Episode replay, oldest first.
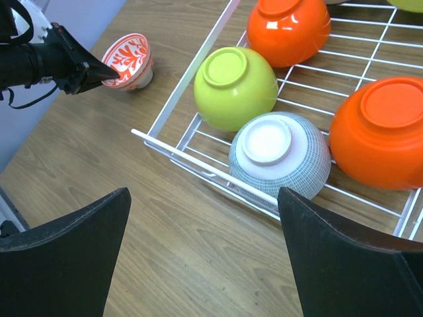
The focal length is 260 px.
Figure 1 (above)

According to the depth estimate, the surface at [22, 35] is 0.37 m from the camera.
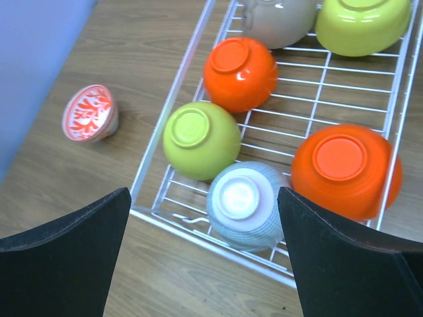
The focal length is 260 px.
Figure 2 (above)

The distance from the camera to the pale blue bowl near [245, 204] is 0.27 m.
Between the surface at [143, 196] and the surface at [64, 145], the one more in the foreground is the surface at [143, 196].
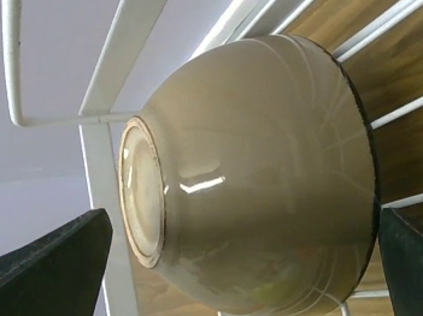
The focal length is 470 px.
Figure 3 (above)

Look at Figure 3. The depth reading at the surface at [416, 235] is 0.11 m.
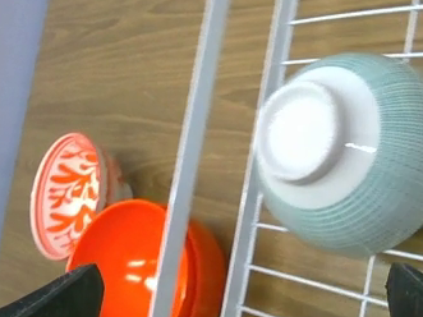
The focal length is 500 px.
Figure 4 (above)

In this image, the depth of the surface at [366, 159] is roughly 0.22 m.
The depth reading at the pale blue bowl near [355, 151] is 0.22 m.
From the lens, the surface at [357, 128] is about 0.22 m away.
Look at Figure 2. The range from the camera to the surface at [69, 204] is 0.50 m.
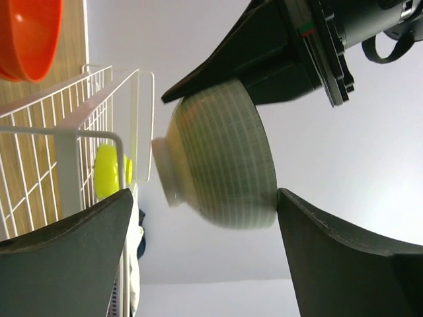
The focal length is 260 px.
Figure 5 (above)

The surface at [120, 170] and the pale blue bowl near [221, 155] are 0.09 m apart.
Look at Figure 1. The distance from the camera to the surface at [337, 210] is 0.29 m.
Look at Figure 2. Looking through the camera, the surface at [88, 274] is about 0.10 m away.
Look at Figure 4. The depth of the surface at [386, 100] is 0.23 m.
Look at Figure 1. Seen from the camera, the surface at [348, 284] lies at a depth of 0.07 m.
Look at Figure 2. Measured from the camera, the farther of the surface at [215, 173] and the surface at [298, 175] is the surface at [215, 173].
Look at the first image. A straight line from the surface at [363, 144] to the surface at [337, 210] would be 0.10 m long.
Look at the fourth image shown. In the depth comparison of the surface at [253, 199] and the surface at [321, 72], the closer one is the surface at [321, 72].
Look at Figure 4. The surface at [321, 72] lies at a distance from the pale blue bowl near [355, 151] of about 0.05 m.
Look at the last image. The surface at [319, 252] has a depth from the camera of 0.09 m.
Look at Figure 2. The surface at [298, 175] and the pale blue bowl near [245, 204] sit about 0.07 m from each other.
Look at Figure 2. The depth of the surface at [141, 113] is 0.50 m.
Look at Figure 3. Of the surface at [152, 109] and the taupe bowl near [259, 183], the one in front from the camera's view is the taupe bowl near [259, 183].
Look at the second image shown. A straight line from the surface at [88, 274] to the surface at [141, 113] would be 0.43 m long.
